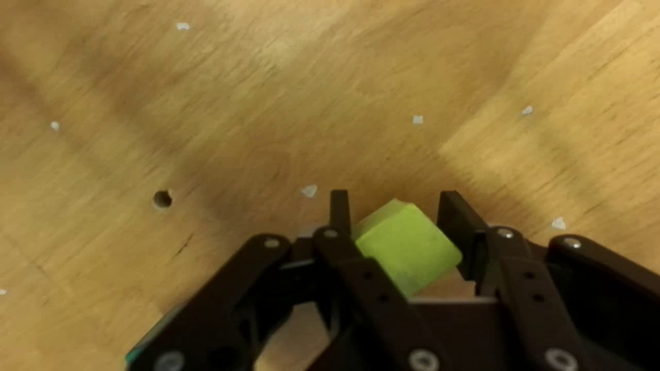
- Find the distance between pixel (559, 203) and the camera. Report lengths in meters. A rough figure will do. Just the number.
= 0.18
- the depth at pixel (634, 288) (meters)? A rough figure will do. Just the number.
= 0.10
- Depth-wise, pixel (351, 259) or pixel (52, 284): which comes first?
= pixel (351, 259)
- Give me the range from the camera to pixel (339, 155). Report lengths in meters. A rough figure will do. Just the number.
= 0.18
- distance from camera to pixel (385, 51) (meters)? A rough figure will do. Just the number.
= 0.17
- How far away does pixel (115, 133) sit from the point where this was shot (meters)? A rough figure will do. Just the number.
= 0.19
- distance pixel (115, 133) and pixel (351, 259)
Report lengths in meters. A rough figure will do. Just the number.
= 0.15
